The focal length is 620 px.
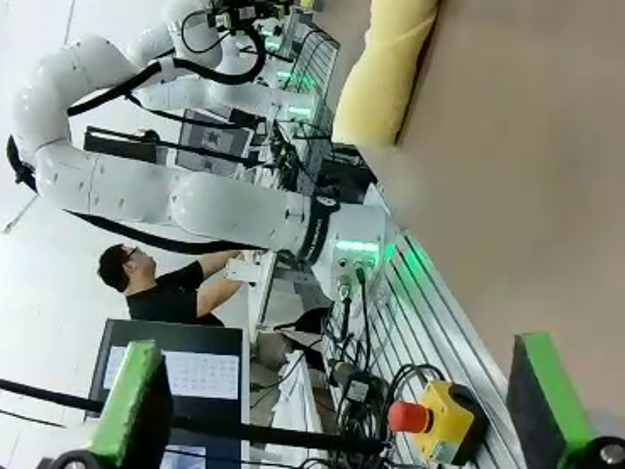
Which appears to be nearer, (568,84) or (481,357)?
(568,84)

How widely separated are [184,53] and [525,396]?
115.8 centimetres

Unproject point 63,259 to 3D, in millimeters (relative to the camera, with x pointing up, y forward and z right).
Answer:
(-198, 4334, -1838)

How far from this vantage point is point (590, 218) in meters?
0.36

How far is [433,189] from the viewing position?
609 millimetres

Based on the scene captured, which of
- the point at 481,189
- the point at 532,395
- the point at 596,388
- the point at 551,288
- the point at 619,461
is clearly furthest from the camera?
the point at 481,189

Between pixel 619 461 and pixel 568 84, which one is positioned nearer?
pixel 619 461

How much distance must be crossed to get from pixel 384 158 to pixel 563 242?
0.42m

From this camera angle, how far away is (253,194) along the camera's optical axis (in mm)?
1075

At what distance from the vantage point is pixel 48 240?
4.43 meters

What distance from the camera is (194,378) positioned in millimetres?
1365

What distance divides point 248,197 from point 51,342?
3120 millimetres

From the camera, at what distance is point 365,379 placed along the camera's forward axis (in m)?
1.02

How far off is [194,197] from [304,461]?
0.56 meters

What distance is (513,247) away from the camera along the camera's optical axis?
0.44m

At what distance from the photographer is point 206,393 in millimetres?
1340

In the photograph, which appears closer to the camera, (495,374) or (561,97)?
(561,97)

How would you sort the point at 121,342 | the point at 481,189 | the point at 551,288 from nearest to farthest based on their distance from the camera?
1. the point at 551,288
2. the point at 481,189
3. the point at 121,342

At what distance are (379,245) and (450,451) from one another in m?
0.49

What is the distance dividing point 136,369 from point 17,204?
16.453 ft

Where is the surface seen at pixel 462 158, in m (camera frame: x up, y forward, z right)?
(0.069, 0.559, 0.139)

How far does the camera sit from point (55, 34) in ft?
13.51

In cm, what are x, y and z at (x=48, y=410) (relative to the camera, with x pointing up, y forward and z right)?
(-97.6, 311.4, -145.3)
